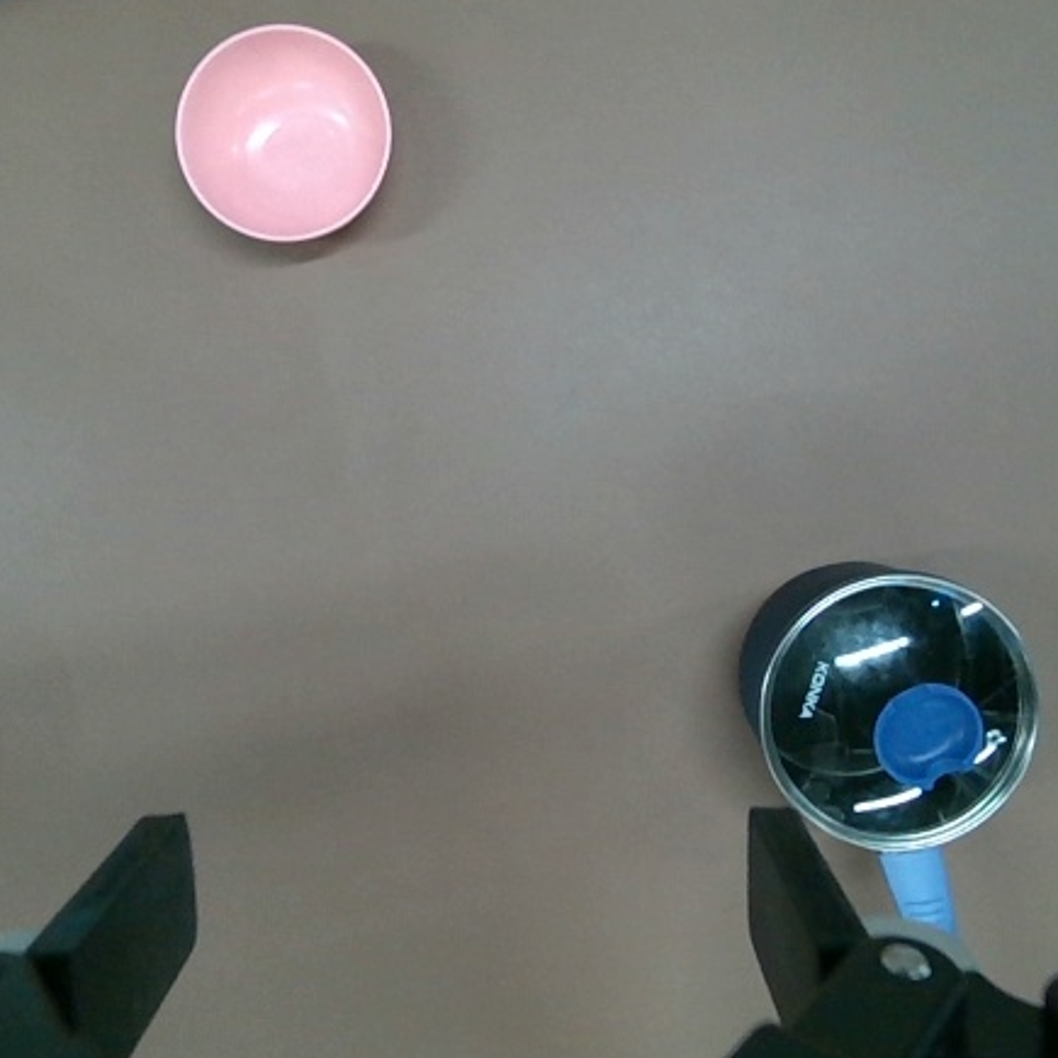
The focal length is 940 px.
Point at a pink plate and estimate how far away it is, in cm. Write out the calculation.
Pixel: (280, 115)
Edges: (283, 25), (283, 242)
Size in the image = 242 - 25 = 217 px
Real size ≈ 13.7 cm
Distance = focal length × real size / size in the image = 940 × 13.7 / 217 = 59.3 cm
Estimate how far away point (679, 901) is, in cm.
67.8
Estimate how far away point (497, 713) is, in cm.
67.0
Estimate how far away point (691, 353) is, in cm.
65.3
